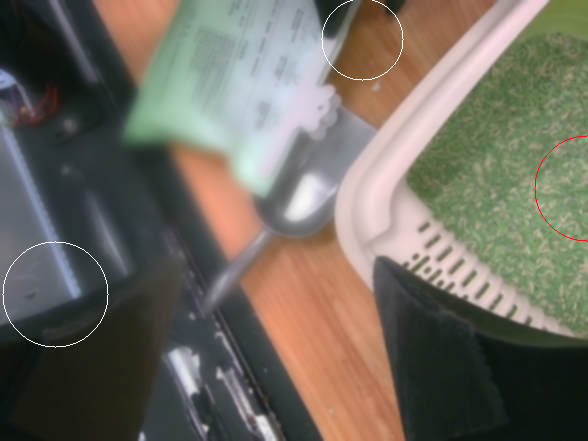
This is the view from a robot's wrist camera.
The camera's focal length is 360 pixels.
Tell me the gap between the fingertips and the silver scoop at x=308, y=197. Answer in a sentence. The fingertips are 8.6 in from the silver scoop at x=308, y=197.
